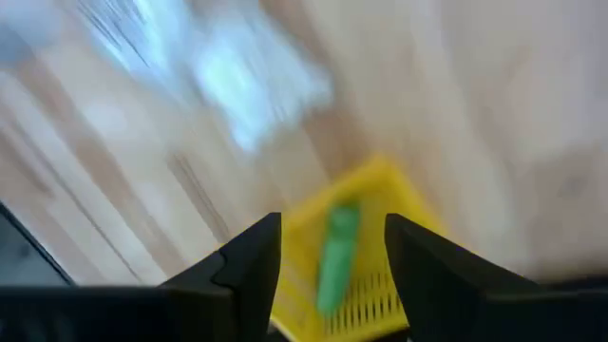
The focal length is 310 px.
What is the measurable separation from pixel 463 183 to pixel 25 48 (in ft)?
1.230

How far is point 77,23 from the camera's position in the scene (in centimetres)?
24.0

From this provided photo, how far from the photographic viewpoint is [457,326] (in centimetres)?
6.3

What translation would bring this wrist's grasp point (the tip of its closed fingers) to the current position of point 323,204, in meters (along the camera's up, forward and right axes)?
(-0.008, 0.149, 0.005)

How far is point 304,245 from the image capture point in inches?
10.98

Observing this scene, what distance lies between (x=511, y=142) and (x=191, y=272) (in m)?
0.225

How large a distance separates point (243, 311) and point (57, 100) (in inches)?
12.25

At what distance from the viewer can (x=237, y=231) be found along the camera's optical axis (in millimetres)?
293

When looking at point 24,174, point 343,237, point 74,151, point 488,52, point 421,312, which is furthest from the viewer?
point 24,174

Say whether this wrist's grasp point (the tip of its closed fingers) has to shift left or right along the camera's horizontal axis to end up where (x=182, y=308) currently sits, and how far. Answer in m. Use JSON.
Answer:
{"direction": "left", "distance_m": 0.027}

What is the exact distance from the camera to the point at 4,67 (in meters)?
0.271

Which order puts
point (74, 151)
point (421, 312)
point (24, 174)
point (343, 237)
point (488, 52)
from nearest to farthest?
point (421, 312), point (488, 52), point (343, 237), point (74, 151), point (24, 174)

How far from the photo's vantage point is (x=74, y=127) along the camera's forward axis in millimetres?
282

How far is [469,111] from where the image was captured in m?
0.208

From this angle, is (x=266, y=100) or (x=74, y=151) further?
(x=74, y=151)

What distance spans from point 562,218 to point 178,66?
11.74 inches

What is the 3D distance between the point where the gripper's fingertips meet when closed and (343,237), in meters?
0.129

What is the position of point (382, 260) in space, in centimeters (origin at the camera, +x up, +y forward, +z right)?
(-7.6, 26.6, 6.7)

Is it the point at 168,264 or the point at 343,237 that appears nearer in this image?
the point at 343,237

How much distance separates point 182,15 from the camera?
0.638ft

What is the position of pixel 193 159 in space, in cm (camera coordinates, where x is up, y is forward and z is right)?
(1.2, 27.0, -9.8)

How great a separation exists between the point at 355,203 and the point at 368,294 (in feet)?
0.259

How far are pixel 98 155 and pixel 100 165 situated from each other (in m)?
0.011

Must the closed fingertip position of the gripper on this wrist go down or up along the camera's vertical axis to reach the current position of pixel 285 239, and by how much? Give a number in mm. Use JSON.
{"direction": "down", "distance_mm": 42}

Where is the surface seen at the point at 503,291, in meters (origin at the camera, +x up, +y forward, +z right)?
(-0.022, 0.056, 0.036)

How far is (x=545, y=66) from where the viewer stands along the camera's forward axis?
7.43 inches
